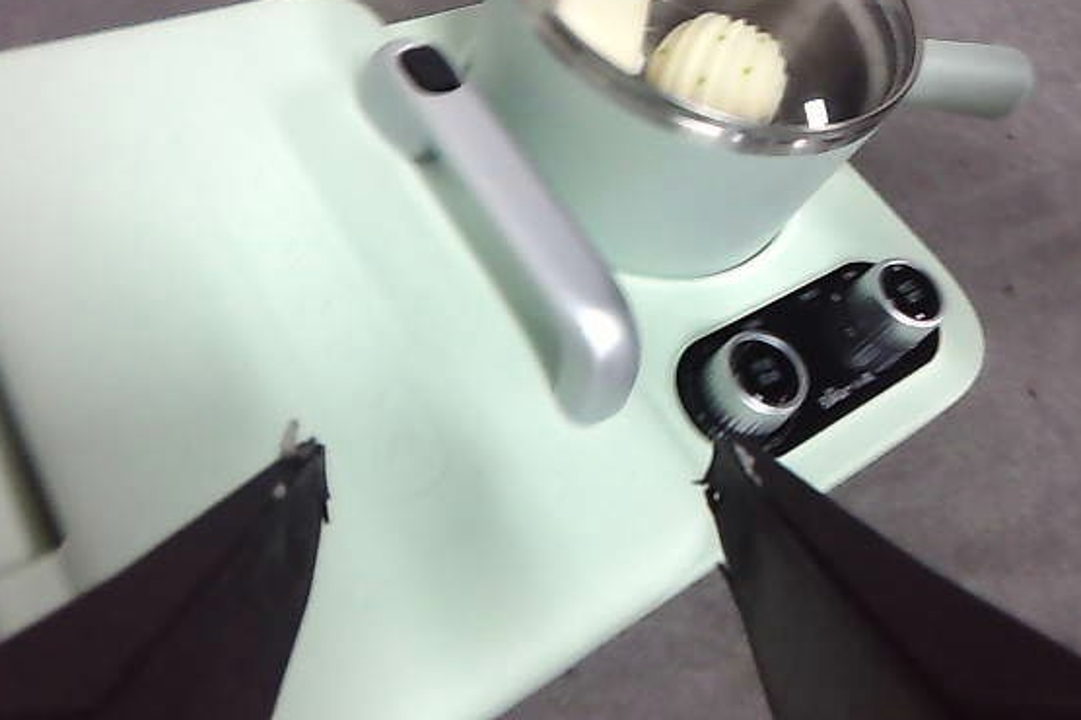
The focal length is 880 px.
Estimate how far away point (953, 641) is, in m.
0.073
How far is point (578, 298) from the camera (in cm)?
25.0
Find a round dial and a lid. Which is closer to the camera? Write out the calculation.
Round dial: at (755, 380), depth: about 31.3 cm
Lid: at (716, 24), depth: about 34.9 cm
Depths: 31.3 < 34.9
Closer to the camera: round dial
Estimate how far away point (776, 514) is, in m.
0.096
